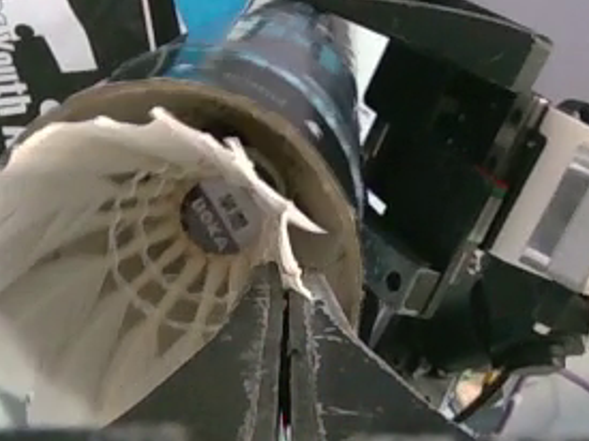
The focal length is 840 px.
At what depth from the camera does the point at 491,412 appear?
0.68m

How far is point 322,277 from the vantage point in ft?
0.48

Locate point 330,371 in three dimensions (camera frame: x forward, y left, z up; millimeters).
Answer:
(96, -4, -17)

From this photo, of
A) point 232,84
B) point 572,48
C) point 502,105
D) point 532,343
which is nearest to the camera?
point 232,84

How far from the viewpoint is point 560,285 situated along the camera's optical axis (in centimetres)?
27.1

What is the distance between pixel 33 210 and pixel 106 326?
2.7 cm

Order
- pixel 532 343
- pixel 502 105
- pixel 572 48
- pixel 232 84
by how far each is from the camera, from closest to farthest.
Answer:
pixel 232 84
pixel 502 105
pixel 532 343
pixel 572 48

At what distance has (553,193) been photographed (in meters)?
0.27

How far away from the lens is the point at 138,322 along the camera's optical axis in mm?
162

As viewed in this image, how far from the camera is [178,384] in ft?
0.31

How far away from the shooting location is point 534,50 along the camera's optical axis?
28.6 cm

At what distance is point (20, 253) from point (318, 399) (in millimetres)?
85

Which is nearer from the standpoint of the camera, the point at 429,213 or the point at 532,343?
the point at 429,213

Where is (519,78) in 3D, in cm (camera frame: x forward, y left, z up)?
(28.9, -7.8, 5.0)

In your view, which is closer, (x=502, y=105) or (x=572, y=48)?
(x=502, y=105)

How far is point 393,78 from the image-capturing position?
363mm

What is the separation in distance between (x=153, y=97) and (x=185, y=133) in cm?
1.5

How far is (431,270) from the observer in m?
0.32

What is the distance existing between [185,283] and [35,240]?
0.03 metres

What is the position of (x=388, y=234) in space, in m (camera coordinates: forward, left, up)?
(0.330, -0.037, -0.005)

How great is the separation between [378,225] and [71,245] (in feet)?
0.63

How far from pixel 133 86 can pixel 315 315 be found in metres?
0.05
